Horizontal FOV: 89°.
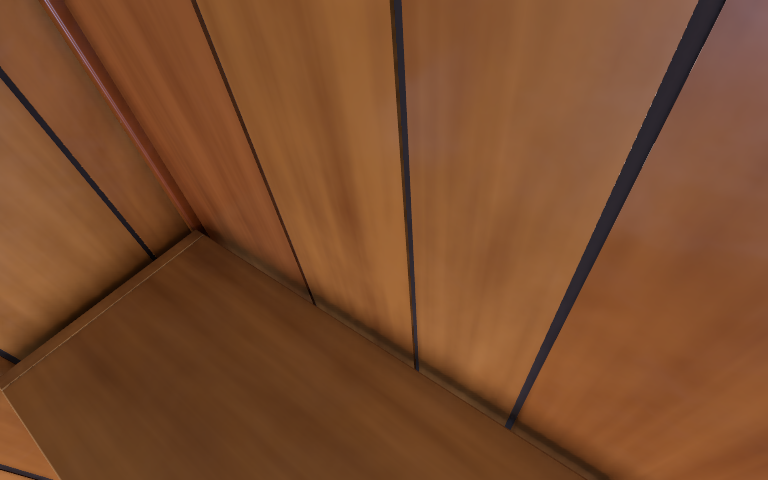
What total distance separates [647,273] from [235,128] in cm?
29.0

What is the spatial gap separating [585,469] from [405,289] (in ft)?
0.716

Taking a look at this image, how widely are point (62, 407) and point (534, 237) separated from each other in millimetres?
471

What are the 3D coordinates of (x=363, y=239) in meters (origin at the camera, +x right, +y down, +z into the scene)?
(-0.016, 0.000, 0.302)

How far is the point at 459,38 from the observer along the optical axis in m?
0.152

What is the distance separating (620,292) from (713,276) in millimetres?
38

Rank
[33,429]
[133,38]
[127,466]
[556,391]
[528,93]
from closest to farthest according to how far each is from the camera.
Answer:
[528,93] < [556,391] < [133,38] < [127,466] < [33,429]

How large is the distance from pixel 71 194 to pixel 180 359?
215 mm

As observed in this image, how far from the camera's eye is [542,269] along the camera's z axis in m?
0.207

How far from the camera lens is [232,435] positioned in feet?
1.172

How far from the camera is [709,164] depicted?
0.421ft

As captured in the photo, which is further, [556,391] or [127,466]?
[127,466]

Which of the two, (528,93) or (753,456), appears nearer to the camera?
(528,93)

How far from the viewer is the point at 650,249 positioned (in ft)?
0.529

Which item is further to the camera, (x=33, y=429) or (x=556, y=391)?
(x=33, y=429)

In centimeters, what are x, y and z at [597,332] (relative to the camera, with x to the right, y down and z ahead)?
(11.6, 5.0, 21.3)

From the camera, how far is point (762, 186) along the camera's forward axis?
124 mm

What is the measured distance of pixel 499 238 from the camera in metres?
0.211

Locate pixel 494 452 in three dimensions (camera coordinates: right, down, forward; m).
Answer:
(0.093, 0.179, 0.330)

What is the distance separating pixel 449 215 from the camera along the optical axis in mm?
223

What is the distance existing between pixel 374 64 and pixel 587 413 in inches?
10.44

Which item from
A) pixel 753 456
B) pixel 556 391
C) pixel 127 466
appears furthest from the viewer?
pixel 127 466

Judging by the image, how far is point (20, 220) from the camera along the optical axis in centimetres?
39.6
